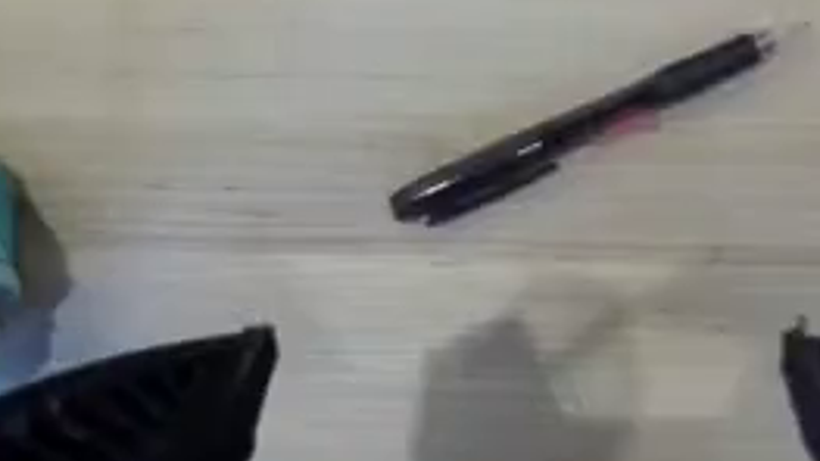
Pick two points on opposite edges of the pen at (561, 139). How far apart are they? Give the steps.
Actual span ≈ 13.5 cm
Edge pixels: (397, 216), (779, 39)
Span in pixels = sqrt((779 - 397)^2 + (216 - 39)^2) = 421 px
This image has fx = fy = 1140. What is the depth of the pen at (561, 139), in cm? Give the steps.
Distance = focal length * actual span / span in pixels = 1140 * 13.5 / 421 = 36.6 cm
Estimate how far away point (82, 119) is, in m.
0.390
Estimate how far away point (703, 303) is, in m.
0.367
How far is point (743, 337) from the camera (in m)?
0.365
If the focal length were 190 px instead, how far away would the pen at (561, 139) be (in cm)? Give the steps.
Distance = focal length * actual span / span in pixels = 190 * 13.5 / 421 = 6.1 cm
